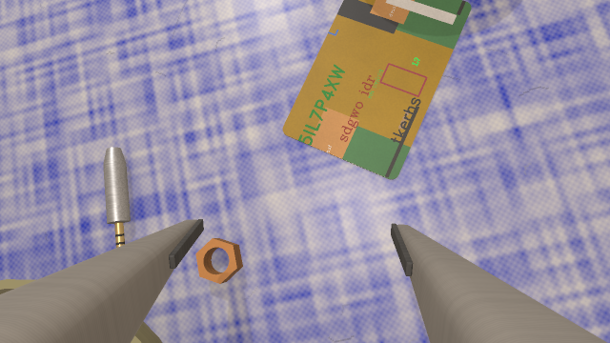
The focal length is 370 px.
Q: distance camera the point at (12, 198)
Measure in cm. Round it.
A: 18
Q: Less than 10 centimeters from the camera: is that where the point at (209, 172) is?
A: No
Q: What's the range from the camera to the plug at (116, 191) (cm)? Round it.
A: 16
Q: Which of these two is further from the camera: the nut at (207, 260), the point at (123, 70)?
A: point at (123, 70)
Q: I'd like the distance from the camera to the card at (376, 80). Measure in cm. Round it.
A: 16
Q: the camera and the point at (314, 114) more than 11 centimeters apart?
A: Yes
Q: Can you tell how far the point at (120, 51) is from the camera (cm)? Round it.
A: 18
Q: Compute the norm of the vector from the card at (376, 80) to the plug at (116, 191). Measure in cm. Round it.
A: 12
